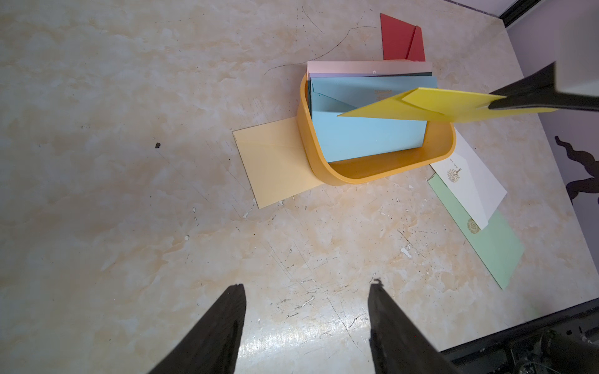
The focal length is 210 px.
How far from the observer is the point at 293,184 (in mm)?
307

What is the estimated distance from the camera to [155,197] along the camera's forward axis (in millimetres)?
252

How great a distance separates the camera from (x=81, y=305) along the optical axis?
21.1 cm

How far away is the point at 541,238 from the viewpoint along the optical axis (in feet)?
1.43

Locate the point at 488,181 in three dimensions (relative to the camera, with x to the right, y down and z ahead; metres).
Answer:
(0.381, 0.004, 0.426)

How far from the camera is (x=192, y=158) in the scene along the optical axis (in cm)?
27.5

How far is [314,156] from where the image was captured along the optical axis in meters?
0.27

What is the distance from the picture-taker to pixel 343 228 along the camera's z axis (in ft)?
1.03

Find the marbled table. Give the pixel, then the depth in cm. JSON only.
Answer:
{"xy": [130, 162], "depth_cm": 25.3}

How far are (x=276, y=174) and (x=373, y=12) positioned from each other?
0.41m

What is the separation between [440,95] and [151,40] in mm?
371

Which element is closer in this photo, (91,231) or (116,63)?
(91,231)

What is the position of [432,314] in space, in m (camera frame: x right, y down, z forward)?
(0.200, 0.195, 0.321)

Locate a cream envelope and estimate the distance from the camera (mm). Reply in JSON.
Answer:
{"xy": [275, 162], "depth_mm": 307}

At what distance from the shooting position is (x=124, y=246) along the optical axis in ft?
0.76

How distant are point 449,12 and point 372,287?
2.416 feet

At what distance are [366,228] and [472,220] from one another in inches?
8.94

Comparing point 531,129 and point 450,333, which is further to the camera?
point 531,129

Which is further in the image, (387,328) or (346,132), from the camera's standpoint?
(346,132)
